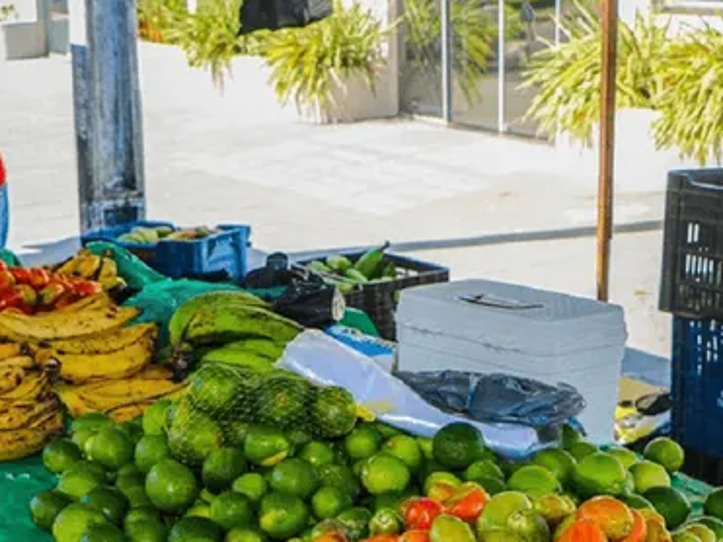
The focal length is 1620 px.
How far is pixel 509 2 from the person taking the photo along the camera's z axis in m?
15.3

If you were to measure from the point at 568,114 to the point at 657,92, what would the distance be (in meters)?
0.89

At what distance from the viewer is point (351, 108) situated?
16.5 metres

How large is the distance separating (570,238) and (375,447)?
7.79 m

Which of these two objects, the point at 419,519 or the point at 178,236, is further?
the point at 178,236

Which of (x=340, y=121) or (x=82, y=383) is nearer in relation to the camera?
(x=82, y=383)

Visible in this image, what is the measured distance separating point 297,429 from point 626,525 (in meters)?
0.91

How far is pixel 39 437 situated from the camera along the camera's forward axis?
3.98 meters

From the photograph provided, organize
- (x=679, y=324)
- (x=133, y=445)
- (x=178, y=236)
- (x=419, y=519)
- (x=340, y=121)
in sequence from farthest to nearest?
(x=340, y=121) → (x=178, y=236) → (x=679, y=324) → (x=133, y=445) → (x=419, y=519)

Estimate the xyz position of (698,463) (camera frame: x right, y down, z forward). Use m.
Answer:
(1.02, 0.59, 5.05)

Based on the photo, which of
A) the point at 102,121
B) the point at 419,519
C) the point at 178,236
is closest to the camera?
the point at 419,519

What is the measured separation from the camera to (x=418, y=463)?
337 cm

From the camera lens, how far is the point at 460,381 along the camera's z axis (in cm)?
376

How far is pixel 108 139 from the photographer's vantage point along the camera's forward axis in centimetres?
885

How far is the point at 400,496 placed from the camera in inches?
127

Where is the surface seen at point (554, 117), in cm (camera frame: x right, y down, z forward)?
(158, -126, 1360)

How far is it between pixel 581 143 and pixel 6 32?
12979 mm

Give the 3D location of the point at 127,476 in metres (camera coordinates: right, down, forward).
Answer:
(-0.50, 0.44, 3.43)

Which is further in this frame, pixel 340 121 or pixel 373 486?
pixel 340 121

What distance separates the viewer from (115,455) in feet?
11.7

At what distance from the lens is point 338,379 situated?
368 cm

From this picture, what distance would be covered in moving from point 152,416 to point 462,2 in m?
12.7

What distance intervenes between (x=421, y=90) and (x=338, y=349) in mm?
12917
